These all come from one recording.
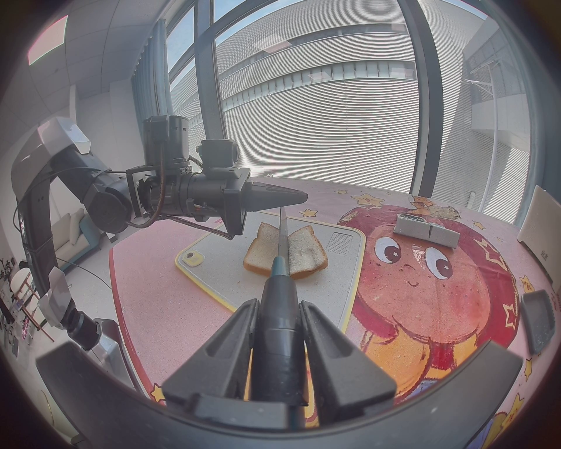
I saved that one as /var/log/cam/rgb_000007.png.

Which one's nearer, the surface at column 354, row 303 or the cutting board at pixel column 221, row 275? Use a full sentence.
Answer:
Of the surface at column 354, row 303 and the cutting board at pixel column 221, row 275, nearest the camera position is the surface at column 354, row 303.
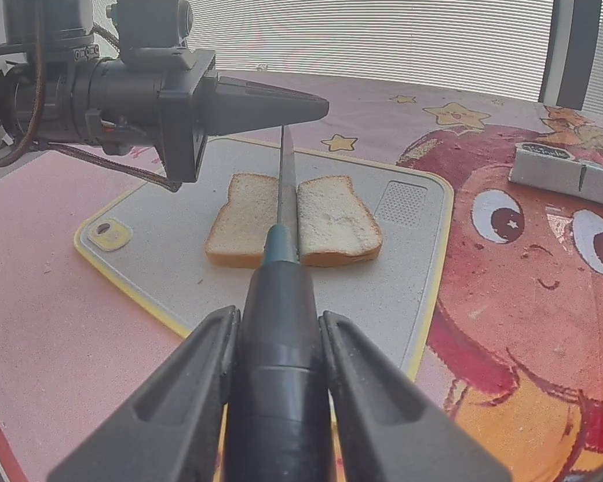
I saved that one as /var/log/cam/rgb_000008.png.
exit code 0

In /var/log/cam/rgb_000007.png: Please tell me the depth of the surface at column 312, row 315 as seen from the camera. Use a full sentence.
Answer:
The surface at column 312, row 315 appears at a camera distance of 0.071 m.
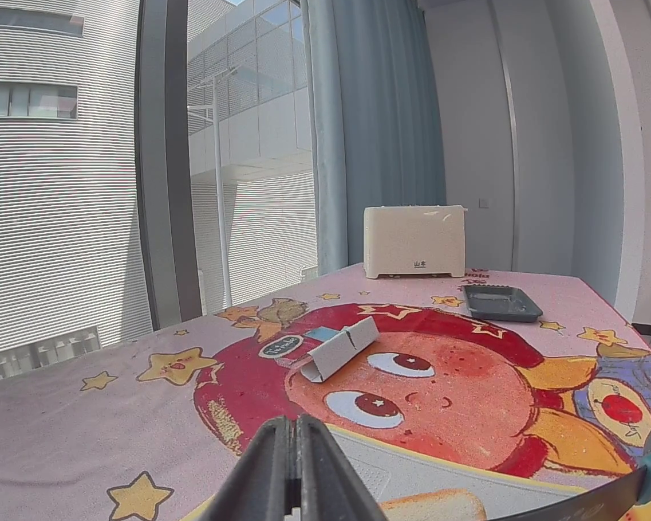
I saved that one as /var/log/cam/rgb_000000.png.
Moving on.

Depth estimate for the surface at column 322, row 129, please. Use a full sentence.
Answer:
Looking through the camera, the surface at column 322, row 129 is about 1.024 m away.
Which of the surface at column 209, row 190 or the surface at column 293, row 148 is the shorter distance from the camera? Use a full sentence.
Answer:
Checking the surface at column 209, row 190 against the surface at column 293, row 148, the one with less depth is the surface at column 209, row 190.
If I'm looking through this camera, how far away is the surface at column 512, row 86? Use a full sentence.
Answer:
From the look of it, the surface at column 512, row 86 is 2.226 m from the camera.
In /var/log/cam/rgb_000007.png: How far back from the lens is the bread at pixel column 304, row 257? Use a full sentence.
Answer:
The camera sees the bread at pixel column 304, row 257 at a depth of 0.179 m.
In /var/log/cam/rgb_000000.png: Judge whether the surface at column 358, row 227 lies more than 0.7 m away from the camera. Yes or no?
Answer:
yes
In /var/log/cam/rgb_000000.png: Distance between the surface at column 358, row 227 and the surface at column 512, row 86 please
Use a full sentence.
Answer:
The real-world distance between the surface at column 358, row 227 and the surface at column 512, row 86 is approximately 2.377 m.
